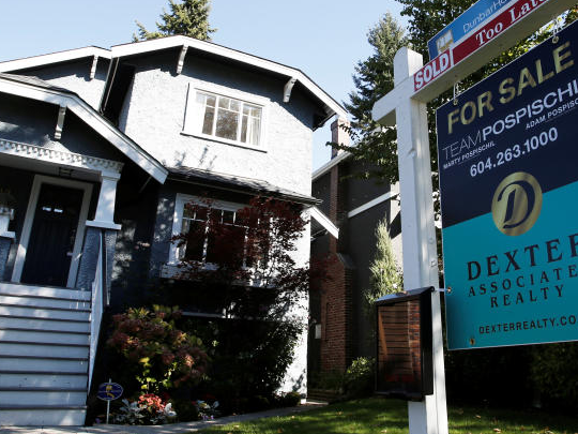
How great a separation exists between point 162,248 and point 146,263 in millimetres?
473

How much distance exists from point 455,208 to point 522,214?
0.48 m

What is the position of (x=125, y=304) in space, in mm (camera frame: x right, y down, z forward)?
(-3327, 1781, 10590)

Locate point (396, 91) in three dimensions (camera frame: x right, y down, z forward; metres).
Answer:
(0.72, -0.84, 3.31)

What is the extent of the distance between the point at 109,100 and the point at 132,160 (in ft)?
14.7

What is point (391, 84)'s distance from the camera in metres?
10.7

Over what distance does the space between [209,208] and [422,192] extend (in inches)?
316

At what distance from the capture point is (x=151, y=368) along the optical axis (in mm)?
8670

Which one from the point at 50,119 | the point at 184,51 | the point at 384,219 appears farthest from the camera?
the point at 384,219

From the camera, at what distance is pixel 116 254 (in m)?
11.1

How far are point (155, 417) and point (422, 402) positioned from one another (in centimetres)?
666

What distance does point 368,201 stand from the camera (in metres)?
17.6

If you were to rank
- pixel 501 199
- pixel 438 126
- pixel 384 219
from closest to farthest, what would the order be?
pixel 501 199 < pixel 438 126 < pixel 384 219

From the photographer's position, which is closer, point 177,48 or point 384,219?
point 177,48

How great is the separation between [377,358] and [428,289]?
1.77ft

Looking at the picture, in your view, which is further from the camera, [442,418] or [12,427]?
[12,427]

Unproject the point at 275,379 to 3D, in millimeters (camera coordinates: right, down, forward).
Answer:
(-258, 3333, 10580)

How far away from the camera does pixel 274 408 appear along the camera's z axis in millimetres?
10352

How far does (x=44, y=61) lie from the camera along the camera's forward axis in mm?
12961

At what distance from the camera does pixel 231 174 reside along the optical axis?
12.7 meters

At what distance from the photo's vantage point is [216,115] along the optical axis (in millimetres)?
13264

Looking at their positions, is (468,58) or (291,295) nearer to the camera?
(468,58)

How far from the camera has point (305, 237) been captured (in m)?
12.4
